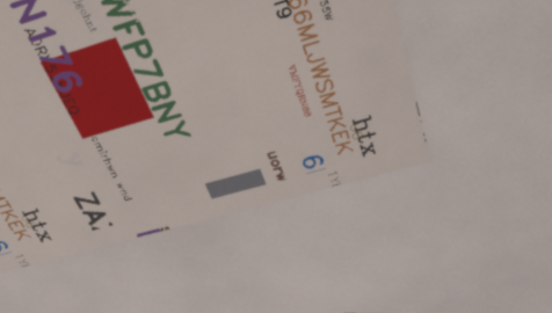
The camera sees the surface at [249, 51] at a depth of 17.5 centimetres.
Checking the surface at [238, 49] against the surface at [116, 218], the farther from the camera turns out to be the surface at [116, 218].
The distance between the camera and the surface at [56, 13] comes out to 17.1 centimetres.
The z-distance from the camera to the surface at [341, 7] is 16.8 centimetres.
In camera coordinates, the surface at [13, 241] has a depth of 21.3 centimetres.
The surface at [238, 49] and the surface at [249, 51] sit about 0.3 centimetres from each other.
The camera is separated from the surface at [126, 237] by 21.0 centimetres.
Taking depth into account, the surface at [341, 7] and the surface at [56, 13] are 7.9 centimetres apart.
